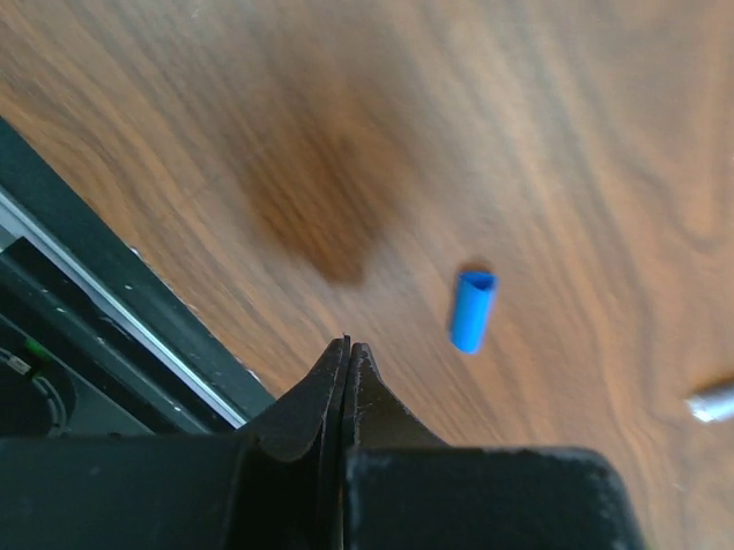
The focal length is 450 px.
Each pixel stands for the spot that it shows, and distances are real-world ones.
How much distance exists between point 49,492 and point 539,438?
0.226 metres

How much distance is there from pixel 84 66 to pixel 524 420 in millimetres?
216

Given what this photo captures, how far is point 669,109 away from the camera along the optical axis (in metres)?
0.134

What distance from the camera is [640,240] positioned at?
0.159 metres

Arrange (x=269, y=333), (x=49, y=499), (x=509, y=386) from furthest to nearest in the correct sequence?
1. (x=509, y=386)
2. (x=269, y=333)
3. (x=49, y=499)

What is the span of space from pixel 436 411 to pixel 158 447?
0.185 meters

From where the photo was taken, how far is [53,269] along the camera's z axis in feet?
0.520

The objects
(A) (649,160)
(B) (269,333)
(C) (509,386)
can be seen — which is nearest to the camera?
(A) (649,160)

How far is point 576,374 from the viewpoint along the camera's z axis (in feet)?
0.642

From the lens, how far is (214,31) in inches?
4.68

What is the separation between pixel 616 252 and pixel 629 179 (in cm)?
2.8

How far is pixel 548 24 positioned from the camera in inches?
4.75

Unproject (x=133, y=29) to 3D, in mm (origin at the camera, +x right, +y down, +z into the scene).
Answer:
(-61, -64, 118)

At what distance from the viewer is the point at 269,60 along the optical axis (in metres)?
0.123

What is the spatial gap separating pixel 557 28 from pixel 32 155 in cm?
15.6

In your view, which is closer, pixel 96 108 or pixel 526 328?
pixel 96 108

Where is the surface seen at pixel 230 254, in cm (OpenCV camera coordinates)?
(-4.7, -0.7, 15.6)

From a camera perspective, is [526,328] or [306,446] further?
[526,328]

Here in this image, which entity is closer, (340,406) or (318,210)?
(340,406)

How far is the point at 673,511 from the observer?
0.869 feet

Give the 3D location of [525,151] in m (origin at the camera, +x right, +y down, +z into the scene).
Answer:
(0.050, -0.038, 0.140)

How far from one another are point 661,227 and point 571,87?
6.4cm

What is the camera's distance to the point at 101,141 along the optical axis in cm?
13.3
